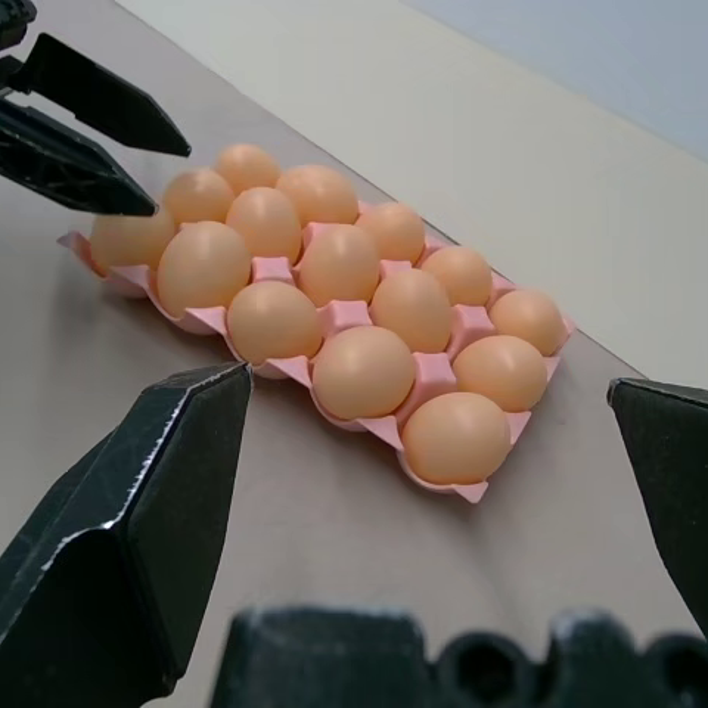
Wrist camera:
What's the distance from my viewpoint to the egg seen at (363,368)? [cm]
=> approx. 23.4 cm
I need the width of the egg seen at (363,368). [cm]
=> approx. 4.1 cm
